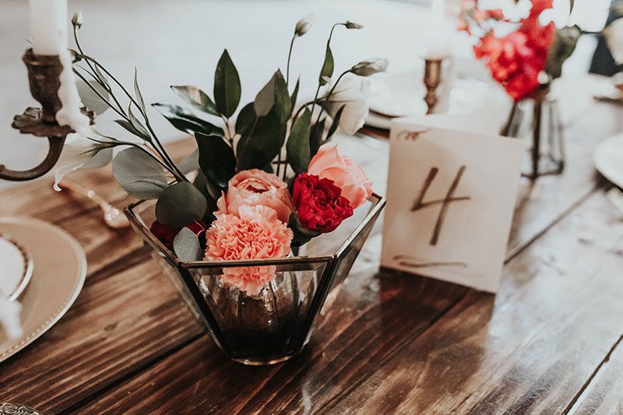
Width-wise, the table number card at (x=451, y=198) comes in at 4.8 inches.
Judging by eye, the flower arrangement at (x=235, y=159) is 29.7 inches from the camera.
Edge to edge, the pink carnation at (x=248, y=244) spans 2.6 inches.
The straight-line distance between the glass vase at (x=276, y=299) and the pink carnation at (x=248, y=244) is 2.9 inches.
